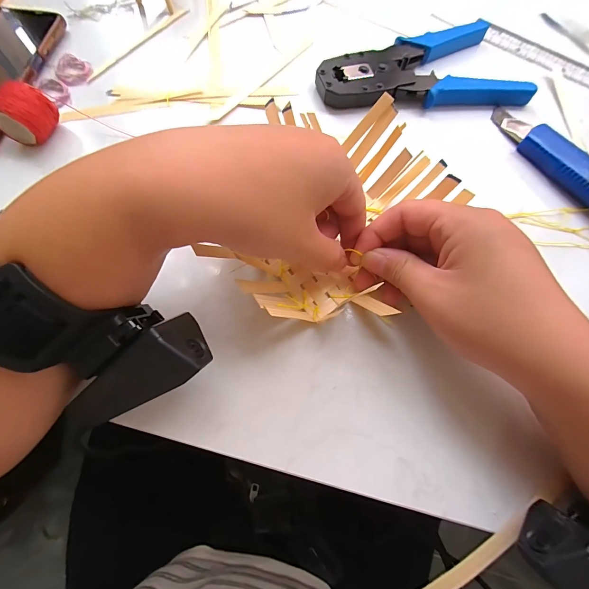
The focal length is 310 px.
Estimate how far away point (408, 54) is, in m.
0.281
